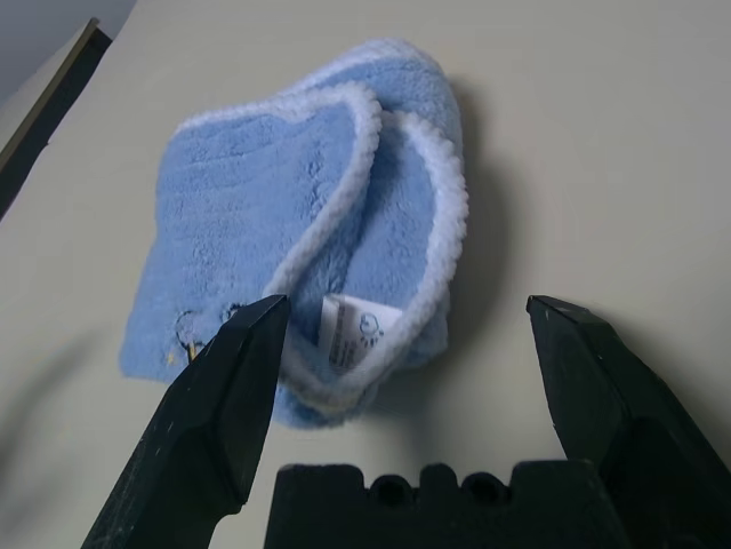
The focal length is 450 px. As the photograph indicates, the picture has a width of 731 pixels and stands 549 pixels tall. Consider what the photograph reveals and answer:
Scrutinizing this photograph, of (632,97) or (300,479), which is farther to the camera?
(632,97)

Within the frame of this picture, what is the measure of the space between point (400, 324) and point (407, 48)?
0.346 feet

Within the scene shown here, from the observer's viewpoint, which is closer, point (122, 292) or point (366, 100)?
point (366, 100)

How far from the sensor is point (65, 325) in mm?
311

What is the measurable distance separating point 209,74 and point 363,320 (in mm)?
329

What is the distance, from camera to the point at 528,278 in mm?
134

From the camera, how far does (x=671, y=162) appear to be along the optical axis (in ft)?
0.410

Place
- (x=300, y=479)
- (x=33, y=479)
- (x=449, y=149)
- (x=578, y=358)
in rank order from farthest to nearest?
(x=33, y=479), (x=449, y=149), (x=578, y=358), (x=300, y=479)

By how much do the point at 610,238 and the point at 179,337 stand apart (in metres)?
0.150

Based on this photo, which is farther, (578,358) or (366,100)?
(366,100)

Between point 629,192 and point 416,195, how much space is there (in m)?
0.060

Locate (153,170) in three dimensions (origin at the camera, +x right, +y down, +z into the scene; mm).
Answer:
(-158, -81, 346)

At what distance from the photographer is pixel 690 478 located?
6.8 cm

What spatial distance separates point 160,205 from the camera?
20.2cm

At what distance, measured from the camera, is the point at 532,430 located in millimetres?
116

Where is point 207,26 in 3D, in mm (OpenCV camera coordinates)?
(-153, -250, 449)

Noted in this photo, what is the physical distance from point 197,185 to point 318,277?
3.39 inches

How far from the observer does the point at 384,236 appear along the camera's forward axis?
0.136m

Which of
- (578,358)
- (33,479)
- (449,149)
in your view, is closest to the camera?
(578,358)

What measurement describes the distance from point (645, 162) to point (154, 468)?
14.2 cm

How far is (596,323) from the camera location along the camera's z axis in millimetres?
100

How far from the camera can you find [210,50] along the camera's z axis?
0.406 m

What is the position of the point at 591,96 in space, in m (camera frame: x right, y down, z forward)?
(0.076, -0.060, 0.149)
